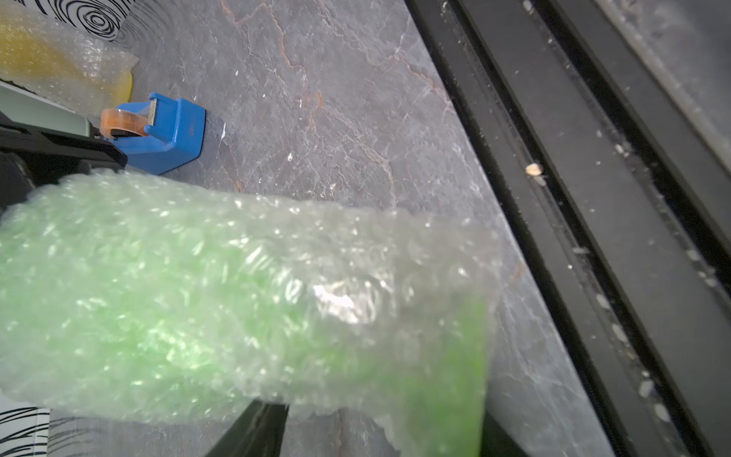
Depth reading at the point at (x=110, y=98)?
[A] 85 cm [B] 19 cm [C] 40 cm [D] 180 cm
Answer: [C] 40 cm
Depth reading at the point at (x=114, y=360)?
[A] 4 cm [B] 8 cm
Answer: [B] 8 cm
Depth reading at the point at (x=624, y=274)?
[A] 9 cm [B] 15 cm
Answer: [A] 9 cm
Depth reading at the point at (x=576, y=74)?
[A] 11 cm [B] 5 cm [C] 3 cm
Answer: [A] 11 cm
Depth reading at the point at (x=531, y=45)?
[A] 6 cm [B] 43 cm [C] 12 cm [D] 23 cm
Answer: [C] 12 cm
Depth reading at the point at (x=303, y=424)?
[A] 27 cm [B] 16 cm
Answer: [B] 16 cm
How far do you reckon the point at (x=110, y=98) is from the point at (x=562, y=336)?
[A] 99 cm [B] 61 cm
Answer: [B] 61 cm
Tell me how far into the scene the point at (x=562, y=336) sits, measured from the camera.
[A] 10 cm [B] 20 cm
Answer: [A] 10 cm
